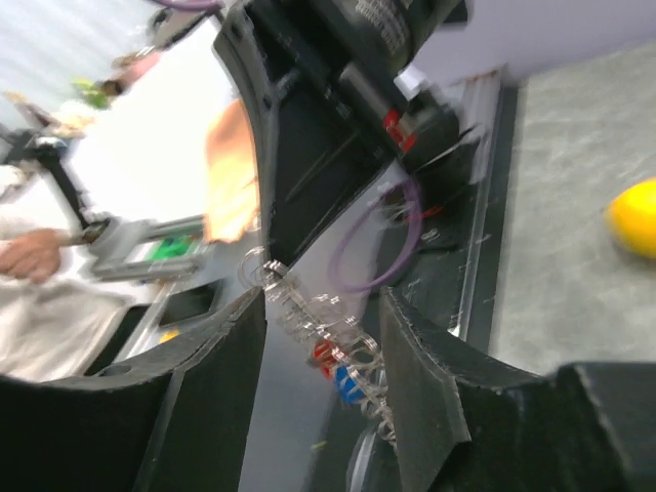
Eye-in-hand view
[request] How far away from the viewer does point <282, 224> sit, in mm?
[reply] The depth is 197 millimeters.
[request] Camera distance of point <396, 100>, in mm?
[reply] About 190 millimeters.
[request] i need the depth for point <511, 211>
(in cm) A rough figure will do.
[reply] Approximately 48 centimeters.
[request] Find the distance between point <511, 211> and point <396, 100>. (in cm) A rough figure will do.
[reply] Straight line: 34 centimeters.
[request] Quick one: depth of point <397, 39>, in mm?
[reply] 199 millimeters.
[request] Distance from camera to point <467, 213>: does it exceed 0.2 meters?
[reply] yes
